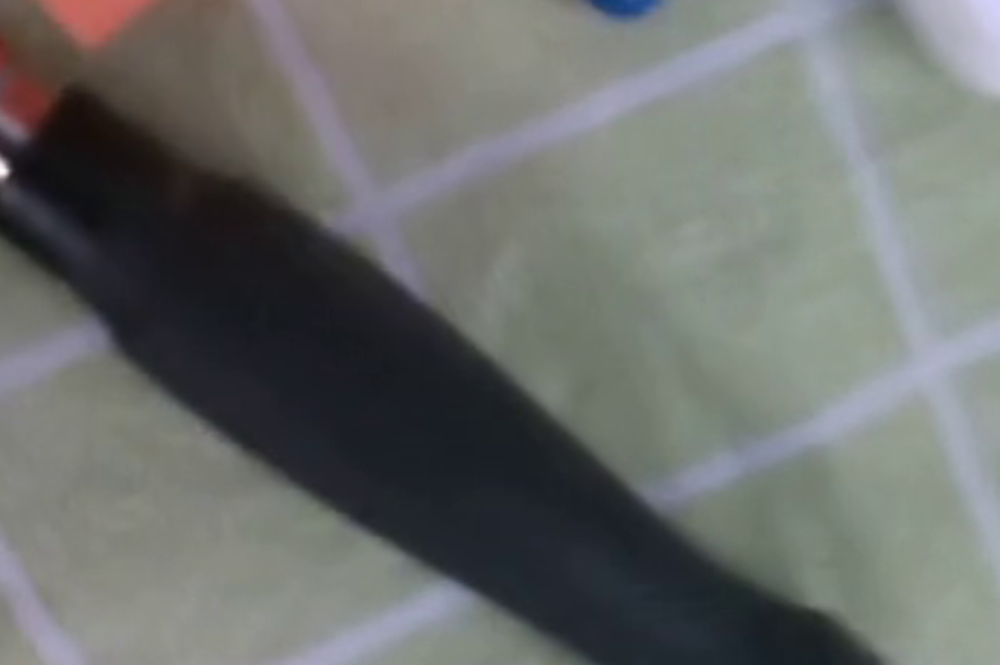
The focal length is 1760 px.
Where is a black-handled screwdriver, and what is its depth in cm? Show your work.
Location: (234, 298)
Endpoints: (271, 464), (396, 284)
Size in the image = √((396 - 271)² + (464 - 284)²) = 219 px
True size ≈ 2.0 cm
Distance = focal length × true size / size in the image = 1760 × 2.0 / 219 = 16.1 cm
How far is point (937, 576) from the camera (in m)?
0.201
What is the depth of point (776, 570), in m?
0.196
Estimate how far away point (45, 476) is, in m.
0.174
